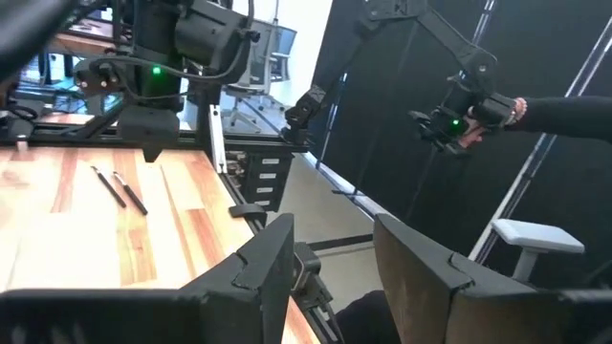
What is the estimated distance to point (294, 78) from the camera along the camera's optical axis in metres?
3.706

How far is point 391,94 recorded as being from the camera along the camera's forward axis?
2.143m

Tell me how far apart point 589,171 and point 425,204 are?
85.0cm

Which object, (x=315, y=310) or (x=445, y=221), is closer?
(x=315, y=310)

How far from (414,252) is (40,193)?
21.50 inches

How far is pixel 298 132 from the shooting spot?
0.805 metres

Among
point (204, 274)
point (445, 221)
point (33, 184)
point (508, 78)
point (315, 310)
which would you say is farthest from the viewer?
point (445, 221)

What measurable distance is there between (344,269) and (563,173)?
114.6cm

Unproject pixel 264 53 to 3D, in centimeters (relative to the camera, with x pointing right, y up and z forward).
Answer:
(-48.2, 134.8, 341.3)

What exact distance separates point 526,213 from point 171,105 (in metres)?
1.708

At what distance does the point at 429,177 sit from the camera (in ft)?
6.422

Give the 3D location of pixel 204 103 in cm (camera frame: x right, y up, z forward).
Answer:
(-22.1, 15.2, 65.9)

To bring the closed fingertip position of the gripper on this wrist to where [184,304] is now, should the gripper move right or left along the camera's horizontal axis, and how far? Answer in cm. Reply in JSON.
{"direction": "left", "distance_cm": 2.4}

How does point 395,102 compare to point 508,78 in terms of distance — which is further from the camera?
point 395,102

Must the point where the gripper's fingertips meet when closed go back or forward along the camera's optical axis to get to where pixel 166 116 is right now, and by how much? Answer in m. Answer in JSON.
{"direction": "forward", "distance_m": 0.244}

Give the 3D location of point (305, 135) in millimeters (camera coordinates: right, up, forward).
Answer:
(-7, 105, 818)

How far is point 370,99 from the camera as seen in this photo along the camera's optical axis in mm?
2321

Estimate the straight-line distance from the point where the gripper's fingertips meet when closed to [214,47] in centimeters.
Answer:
28.0

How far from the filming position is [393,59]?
2.103 metres

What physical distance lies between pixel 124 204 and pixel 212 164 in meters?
0.217

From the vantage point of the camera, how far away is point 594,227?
1.314 metres

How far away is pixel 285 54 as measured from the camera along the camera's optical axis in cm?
358.2

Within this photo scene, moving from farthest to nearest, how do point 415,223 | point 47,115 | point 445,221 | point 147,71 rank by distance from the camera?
point 415,223 → point 445,221 → point 47,115 → point 147,71

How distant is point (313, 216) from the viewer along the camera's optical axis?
215.9cm

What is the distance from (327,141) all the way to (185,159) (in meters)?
2.210

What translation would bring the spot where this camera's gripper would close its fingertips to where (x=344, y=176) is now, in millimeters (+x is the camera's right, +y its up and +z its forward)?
(303, 8, 2541)

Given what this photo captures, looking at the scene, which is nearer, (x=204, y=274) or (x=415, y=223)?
(x=204, y=274)
